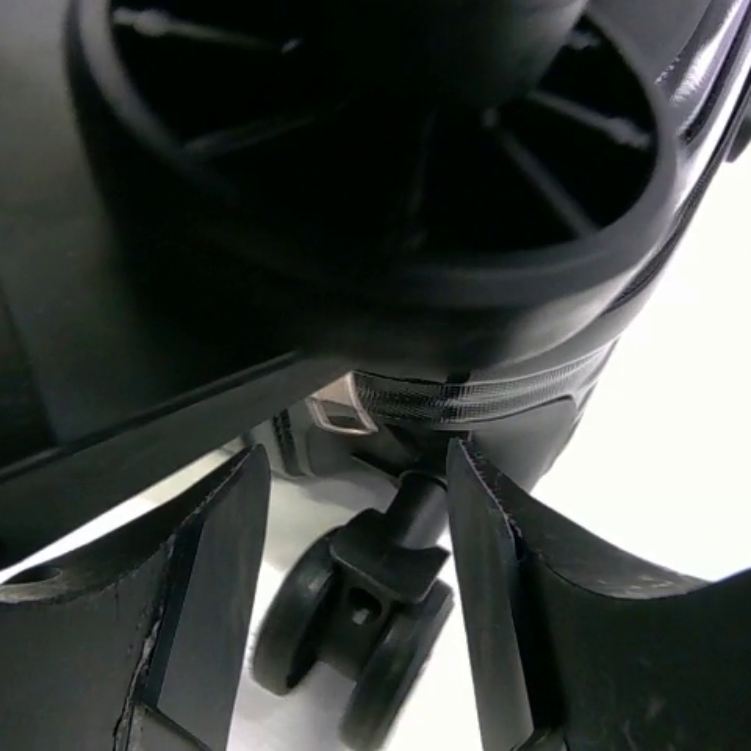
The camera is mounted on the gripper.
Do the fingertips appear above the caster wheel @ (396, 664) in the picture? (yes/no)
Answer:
yes
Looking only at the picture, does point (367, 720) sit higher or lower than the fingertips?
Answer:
lower
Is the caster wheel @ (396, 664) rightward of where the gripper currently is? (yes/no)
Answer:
yes
